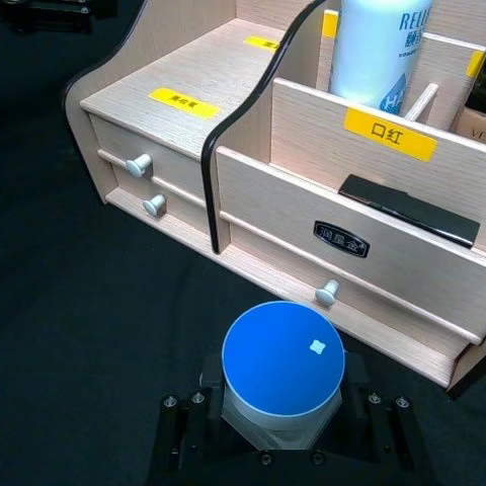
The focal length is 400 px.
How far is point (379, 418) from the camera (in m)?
0.132
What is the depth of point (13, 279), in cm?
26.1
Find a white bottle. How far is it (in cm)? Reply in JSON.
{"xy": [381, 30], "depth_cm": 18.7}
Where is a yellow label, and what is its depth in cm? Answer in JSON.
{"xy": [381, 131], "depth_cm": 21.1}
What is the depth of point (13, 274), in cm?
26.3
